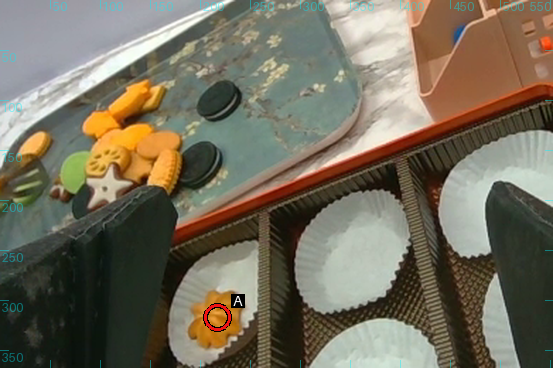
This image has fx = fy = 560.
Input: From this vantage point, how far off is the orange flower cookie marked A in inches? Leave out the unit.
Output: 15
